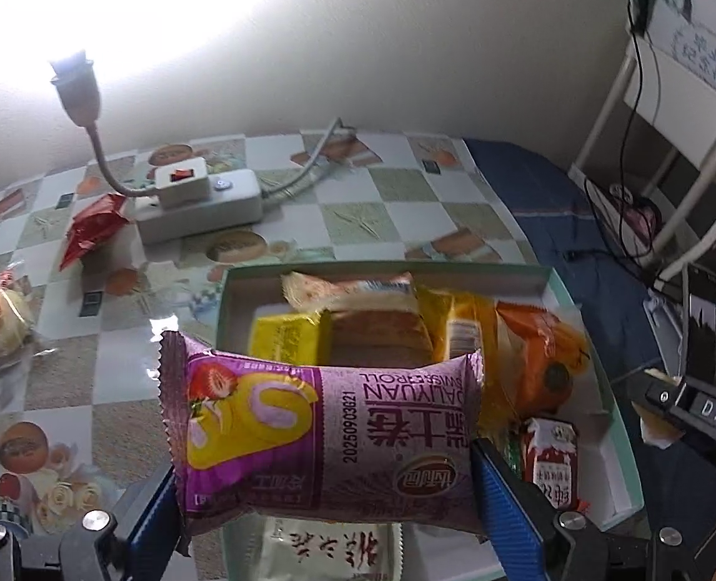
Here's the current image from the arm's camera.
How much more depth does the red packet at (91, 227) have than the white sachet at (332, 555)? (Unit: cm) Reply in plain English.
The additional distance from the camera to the red packet at (91, 227), beyond the white sachet at (332, 555), is 9.1 cm.
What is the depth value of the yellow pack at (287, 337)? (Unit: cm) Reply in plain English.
The yellow pack at (287, 337) lies at roughly 22.7 cm from the camera.
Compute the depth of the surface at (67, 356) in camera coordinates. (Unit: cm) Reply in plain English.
The camera is separated from the surface at (67, 356) by 23.2 cm.
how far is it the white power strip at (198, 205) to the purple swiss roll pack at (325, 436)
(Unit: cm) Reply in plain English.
The distance separating the white power strip at (198, 205) and the purple swiss roll pack at (325, 436) is roughly 27.9 cm.
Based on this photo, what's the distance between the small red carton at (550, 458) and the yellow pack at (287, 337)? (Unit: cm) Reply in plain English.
The distance from the small red carton at (550, 458) to the yellow pack at (287, 337) is 19.2 cm.
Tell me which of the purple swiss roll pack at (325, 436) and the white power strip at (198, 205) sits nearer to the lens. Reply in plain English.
For the purple swiss roll pack at (325, 436) versus the white power strip at (198, 205), closer to the camera is the purple swiss roll pack.
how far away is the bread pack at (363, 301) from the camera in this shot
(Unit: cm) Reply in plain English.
The scene depth at the bread pack at (363, 301) is 25.5 cm.
